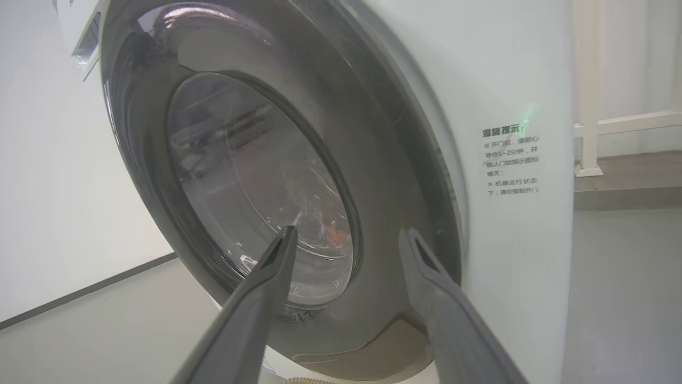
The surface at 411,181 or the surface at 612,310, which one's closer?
surface at 411,181
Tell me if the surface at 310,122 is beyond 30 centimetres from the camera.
No.
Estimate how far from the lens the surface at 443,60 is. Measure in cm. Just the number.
15.4
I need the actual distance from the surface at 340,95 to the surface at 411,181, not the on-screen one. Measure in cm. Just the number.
6.8
